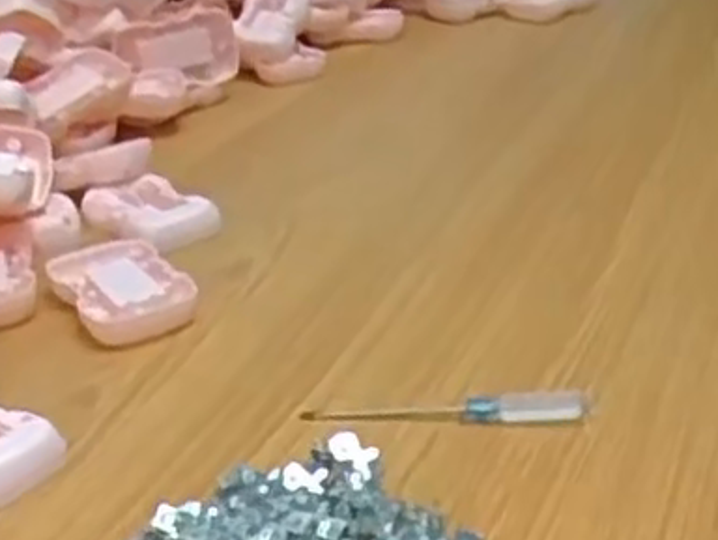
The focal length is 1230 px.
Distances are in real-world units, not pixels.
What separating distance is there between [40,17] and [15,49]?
28mm

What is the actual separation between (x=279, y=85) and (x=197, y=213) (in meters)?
0.28

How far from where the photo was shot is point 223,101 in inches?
37.38

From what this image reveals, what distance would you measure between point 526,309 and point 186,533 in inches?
9.45

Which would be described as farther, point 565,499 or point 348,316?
point 348,316

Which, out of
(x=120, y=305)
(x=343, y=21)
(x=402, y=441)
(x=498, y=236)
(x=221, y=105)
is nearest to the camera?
(x=402, y=441)

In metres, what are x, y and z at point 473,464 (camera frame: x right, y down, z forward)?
(0.046, 0.077, 0.488)

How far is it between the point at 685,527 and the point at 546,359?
149 mm

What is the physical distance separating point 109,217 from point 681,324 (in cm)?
33.8

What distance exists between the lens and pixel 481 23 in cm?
111.0

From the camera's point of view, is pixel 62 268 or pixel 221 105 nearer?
pixel 62 268

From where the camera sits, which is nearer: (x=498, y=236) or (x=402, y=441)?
(x=402, y=441)

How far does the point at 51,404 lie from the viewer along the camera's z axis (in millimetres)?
555

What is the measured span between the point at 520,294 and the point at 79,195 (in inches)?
11.12

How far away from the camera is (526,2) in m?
1.10

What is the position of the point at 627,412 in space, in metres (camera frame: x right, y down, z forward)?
(0.112, 0.060, 0.512)

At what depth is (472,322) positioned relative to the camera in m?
0.62

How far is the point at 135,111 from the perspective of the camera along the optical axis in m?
0.87

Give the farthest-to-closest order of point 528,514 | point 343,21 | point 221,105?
point 343,21
point 221,105
point 528,514

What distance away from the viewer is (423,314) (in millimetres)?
621

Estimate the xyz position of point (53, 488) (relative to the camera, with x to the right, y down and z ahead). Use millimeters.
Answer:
(-119, 85, 495)

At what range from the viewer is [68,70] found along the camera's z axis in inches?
34.52

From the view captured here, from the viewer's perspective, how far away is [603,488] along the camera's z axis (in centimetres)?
46.9
